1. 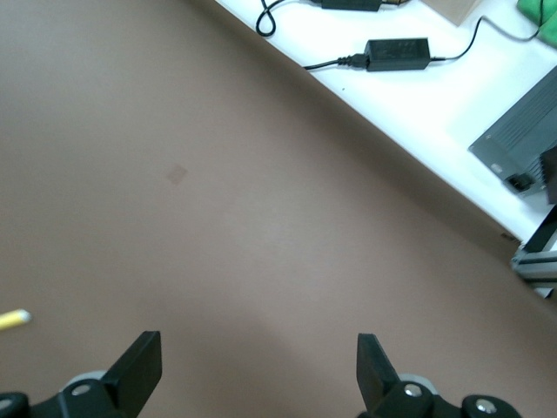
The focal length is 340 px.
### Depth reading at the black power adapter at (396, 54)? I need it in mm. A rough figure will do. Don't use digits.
five hundred sixty-five millimetres

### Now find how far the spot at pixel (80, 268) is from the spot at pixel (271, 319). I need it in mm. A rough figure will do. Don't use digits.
three hundred millimetres

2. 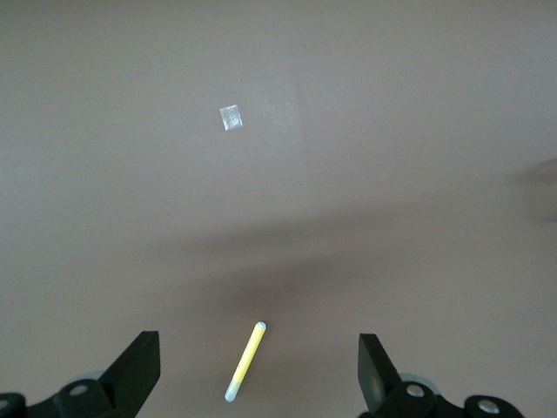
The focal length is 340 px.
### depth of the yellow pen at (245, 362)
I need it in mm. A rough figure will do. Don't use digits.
four hundred ninety-seven millimetres

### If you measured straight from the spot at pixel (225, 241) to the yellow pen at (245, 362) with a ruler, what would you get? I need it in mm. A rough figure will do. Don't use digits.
one hundred eighty-three millimetres

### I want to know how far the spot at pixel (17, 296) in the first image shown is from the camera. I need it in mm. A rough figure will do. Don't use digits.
five hundred two millimetres

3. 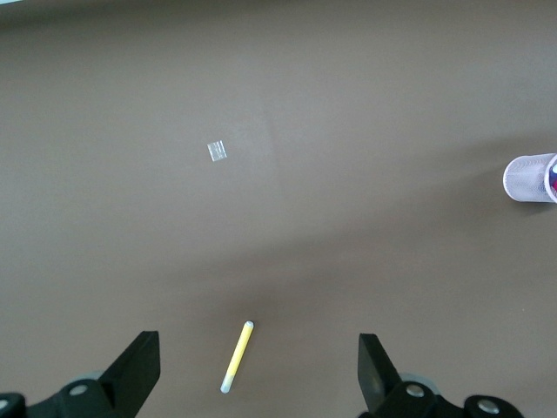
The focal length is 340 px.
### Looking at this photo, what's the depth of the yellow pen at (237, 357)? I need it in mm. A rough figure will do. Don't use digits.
five hundred seventy-nine millimetres

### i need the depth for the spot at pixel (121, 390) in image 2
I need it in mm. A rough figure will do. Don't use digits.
one hundred sixteen millimetres

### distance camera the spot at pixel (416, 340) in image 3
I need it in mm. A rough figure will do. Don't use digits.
six hundred six millimetres

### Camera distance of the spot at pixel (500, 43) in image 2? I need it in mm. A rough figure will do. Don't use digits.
four hundred fifty-two millimetres

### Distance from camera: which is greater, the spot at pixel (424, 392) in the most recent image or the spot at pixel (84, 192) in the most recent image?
the spot at pixel (84, 192) in the most recent image

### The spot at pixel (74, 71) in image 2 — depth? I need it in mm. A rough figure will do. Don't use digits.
four hundred thirty-eight millimetres

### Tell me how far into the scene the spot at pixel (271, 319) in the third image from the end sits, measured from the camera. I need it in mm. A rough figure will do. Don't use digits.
four hundred ninety-six millimetres

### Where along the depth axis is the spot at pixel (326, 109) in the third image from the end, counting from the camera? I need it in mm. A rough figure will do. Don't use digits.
five hundred sixty-two millimetres

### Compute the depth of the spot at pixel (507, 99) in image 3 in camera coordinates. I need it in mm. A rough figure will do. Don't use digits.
five hundred seventy-six millimetres

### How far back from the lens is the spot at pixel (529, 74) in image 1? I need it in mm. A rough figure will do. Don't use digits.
five hundred eighty-nine millimetres

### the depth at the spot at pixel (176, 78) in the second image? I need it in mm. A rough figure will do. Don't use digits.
four hundred forty-four millimetres

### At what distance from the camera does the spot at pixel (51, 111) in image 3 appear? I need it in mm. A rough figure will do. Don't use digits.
five hundred thirty-three millimetres

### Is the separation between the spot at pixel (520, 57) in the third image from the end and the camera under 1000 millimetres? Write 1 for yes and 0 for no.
1

